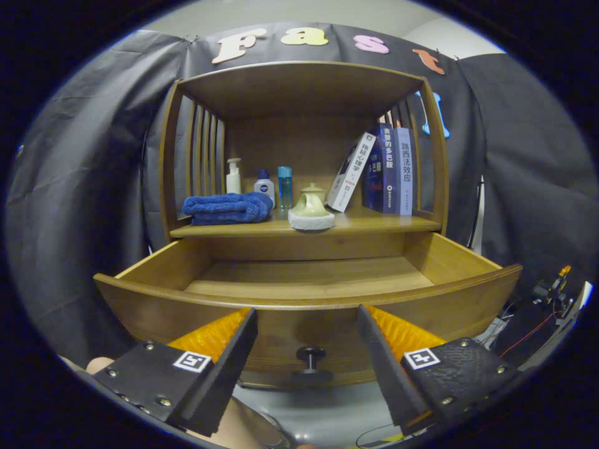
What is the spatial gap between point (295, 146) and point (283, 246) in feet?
1.31

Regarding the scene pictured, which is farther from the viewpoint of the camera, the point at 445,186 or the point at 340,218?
the point at 340,218

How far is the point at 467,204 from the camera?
29.25 inches

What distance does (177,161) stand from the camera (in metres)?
0.67

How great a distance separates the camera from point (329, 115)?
607 mm

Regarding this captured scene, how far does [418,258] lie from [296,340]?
1.225ft

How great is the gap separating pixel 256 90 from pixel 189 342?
0.57 m

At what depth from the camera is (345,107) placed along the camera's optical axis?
1.745 ft

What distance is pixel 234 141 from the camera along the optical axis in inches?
25.12

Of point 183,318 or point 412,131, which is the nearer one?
point 183,318

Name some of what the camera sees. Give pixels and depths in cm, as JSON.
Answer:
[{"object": "white pump bottle", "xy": [233, 177], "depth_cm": 58.2}, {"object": "small white bottle", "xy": [264, 185], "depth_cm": 59.5}, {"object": "folded blue towel", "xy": [228, 207], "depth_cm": 38.1}, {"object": "wooden drawer", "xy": [167, 299], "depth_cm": 14.2}, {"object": "countertop", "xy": [367, 223], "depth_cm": 36.6}]

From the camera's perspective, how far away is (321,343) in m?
0.14

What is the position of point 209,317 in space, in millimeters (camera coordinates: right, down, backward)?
(-77, 88, -142)

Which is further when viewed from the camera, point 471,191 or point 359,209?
point 471,191

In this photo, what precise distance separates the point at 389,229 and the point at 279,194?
36.0 cm

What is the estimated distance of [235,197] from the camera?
1.277 ft

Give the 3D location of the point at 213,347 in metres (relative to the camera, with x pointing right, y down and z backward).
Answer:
(-0.046, 0.072, -0.080)

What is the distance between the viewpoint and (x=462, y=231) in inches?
31.29
